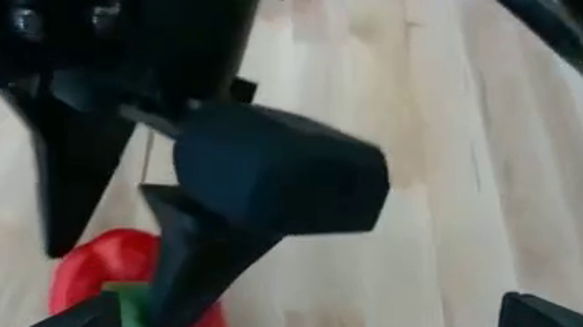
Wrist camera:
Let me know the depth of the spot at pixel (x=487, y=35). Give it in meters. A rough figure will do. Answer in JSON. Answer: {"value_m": 0.44}
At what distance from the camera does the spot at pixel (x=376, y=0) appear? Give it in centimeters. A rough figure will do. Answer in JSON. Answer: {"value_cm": 46}
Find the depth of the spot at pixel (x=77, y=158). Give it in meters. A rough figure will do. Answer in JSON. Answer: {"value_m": 0.24}
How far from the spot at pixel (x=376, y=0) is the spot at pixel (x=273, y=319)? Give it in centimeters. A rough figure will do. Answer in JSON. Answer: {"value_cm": 29}
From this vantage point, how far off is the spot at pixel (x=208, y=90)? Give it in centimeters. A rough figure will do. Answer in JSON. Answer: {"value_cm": 19}
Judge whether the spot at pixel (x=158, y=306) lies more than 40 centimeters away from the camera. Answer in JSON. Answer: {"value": false}
